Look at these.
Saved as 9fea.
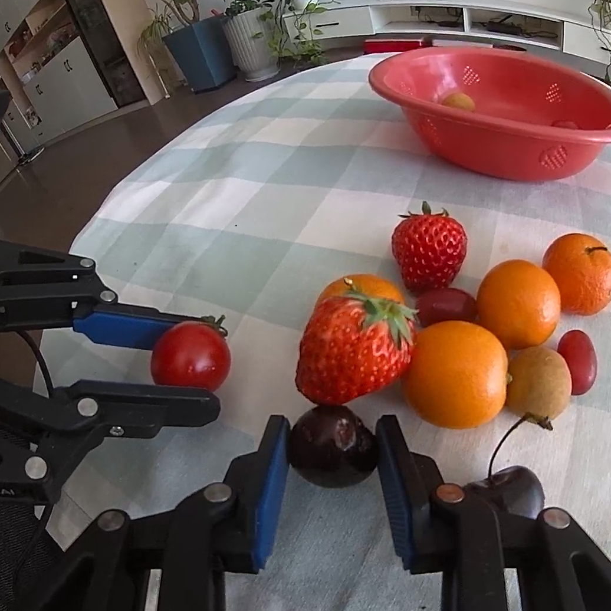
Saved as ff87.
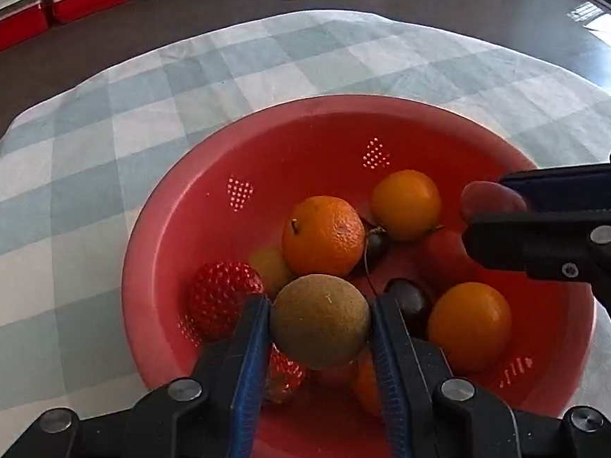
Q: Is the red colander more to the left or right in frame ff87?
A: left
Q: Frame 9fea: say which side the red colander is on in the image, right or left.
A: right
